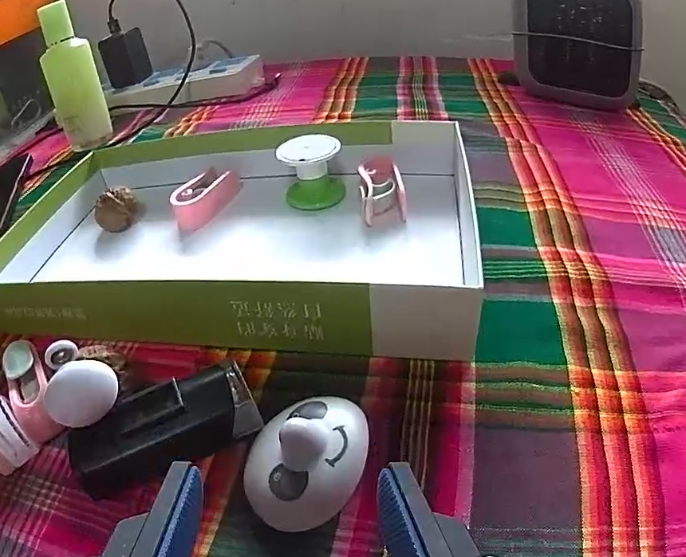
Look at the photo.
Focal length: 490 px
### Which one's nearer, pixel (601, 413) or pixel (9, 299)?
pixel (601, 413)

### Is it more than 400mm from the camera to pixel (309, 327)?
no

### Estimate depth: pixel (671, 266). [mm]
213mm

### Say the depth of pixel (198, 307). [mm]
177mm

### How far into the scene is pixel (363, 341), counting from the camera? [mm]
177mm

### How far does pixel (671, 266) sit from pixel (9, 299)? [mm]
326mm

